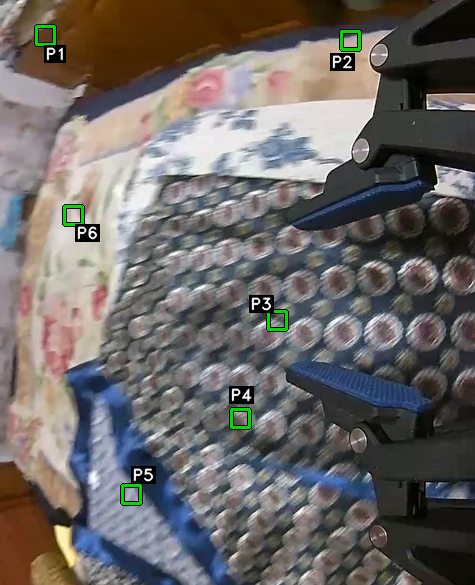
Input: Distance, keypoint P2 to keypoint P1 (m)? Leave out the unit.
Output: 1.436
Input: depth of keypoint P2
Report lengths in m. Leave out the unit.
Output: 0.424
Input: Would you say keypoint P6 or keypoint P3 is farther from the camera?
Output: keypoint P6
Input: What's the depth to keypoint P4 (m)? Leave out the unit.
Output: 0.184
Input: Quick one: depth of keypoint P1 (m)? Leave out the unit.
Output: 1.015
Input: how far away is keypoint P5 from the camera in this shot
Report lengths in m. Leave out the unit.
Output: 0.236
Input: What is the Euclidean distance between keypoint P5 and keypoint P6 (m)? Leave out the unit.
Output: 0.915
